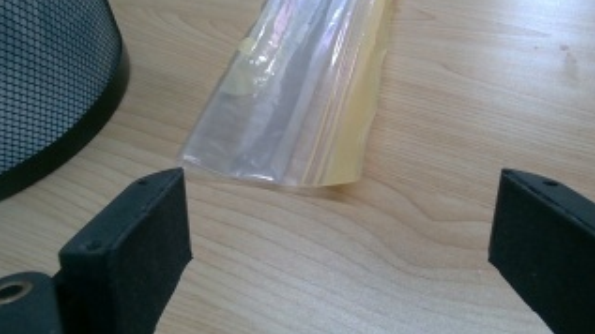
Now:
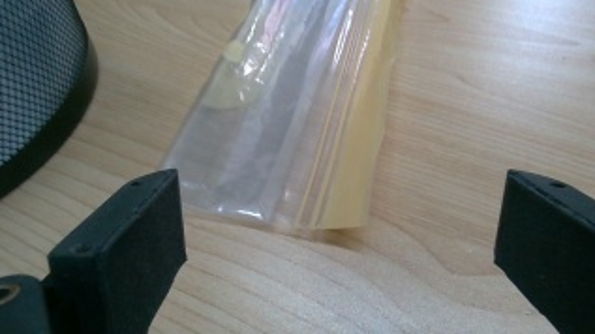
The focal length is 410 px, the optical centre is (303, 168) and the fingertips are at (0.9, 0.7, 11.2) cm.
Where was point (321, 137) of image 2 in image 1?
[322, 117]
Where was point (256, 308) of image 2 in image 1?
[268, 249]
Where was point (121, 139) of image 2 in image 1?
[151, 122]
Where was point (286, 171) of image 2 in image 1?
[293, 144]
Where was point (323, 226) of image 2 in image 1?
[324, 184]
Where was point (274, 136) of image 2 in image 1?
[283, 116]
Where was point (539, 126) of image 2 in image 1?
[511, 104]
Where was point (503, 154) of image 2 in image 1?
[480, 127]
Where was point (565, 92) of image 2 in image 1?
[535, 76]
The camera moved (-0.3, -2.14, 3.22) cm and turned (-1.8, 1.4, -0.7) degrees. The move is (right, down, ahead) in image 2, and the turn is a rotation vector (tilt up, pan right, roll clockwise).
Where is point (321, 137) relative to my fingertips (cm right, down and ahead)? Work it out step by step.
Match in image 1: (322, 117)
Lens distortion: small
With the camera's turn undone = (322, 117) rotated by (1.8, -1.4, 0.7) degrees = (313, 104)
Shift in y = 104 - 137 = -33 px
Pixels from centre = 104 - 168 = -64 px
Depth = (focal length · move down - pixels from centre · move ahead) / shift = (410 · (-2.14) - (-64) · 3.22) / (-33) = (-877.4 - (-206.08)) / (-33) = -671.32 / (-33) = 20.3 cm
Right of the camera = (x - centre x) · depth / focal length = (321 - 303) · 20.3 / 410 = 0.9 cm
Down from the camera = (y - centre y) · depth / focal length = (137 - 168) · 20.3 / 410 = -1.5 cm
Offset = (right, down, depth) - fingertips = (0.9, -1.5, 20.3) - (0.9, 0.7, 11.2) = (0.0, -2.2, 9.1) cm
Is that point where the fingertips would close? no
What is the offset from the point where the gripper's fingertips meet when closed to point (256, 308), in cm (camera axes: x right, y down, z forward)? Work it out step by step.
Match in image 1: (268, 249)
Lens distortion: small
With the camera's turn undone = (268, 249) rotated by (1.8, -1.4, 0.7) degrees = (257, 235)
Shift in y = 235 - 308 = -73 px
Pixels from centre = 235 - 168 = 67 px
Depth = (focal length · move down - pixels from centre · move ahead) / shift = (410 · (-2.14) - 67 · 3.22) / (-73) = (-877.4 - 215.74) / (-73) = -1093.14 / (-73) = 15.0 cm
Right of the camera = (x - centre x) · depth / focal length = (256 - 303) · 15.0 / 410 = -1.7 cm
Down from the camera = (y - centre y) · depth / focal length = (308 - 168) · 15.0 / 410 = 5.1 cm
Offset = (right, down, depth) - fingertips = (-1.7, 5.1, 15.0) - (0.9, 0.7, 11.2) = (-2.6, 4.4, 3.8) cm
Is that point where the fingertips would close? no
